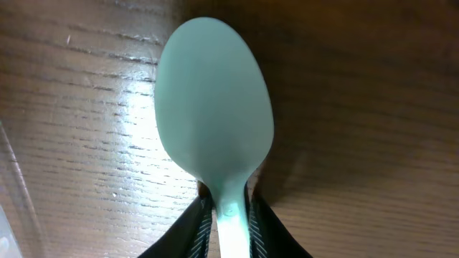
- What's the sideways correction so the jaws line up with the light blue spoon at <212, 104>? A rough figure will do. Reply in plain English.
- The lateral shift required before the jaws line up with the light blue spoon at <212, 104> is 4 mm left.
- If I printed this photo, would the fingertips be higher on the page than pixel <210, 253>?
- Yes.
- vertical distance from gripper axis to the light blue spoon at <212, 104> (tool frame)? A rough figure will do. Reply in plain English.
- Relative to where the jaws point in the wrist view, the light blue spoon at <212, 104> is 48 mm up.
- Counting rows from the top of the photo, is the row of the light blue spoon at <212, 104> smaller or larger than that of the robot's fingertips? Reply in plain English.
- The row number is smaller for the light blue spoon at <212, 104>.
